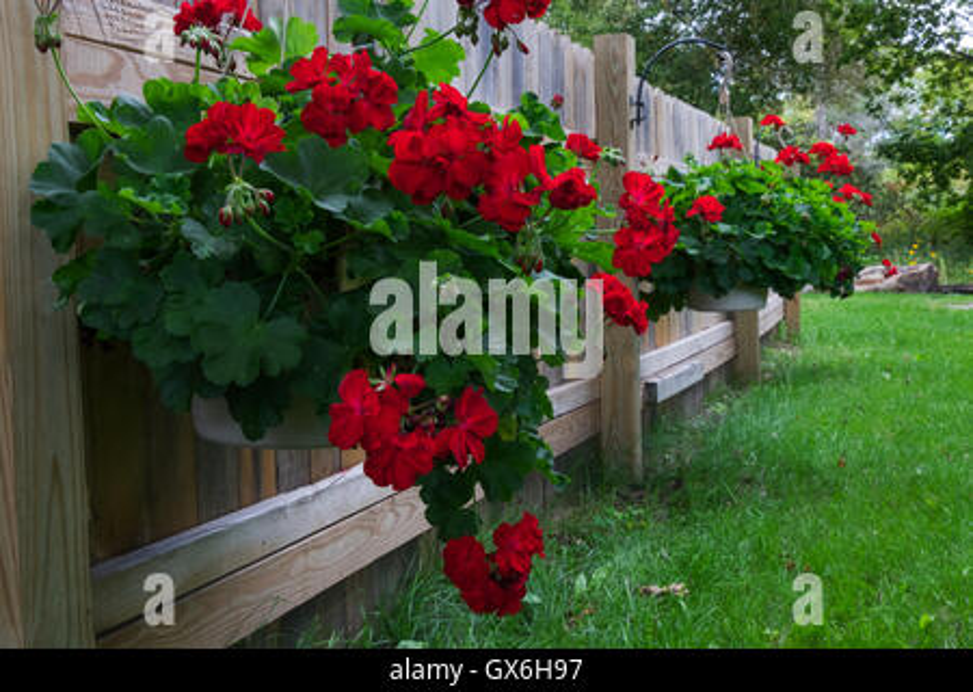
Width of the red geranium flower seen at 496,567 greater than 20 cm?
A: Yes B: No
B: No
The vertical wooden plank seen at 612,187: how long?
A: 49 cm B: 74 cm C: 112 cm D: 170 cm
C: 112 cm
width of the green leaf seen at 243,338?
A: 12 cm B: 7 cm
A: 12 cm
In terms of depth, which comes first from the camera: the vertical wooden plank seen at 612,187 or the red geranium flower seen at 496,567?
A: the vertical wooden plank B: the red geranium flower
B: the red geranium flower
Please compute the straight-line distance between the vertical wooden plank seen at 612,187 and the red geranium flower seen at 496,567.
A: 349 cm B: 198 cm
B: 198 cm
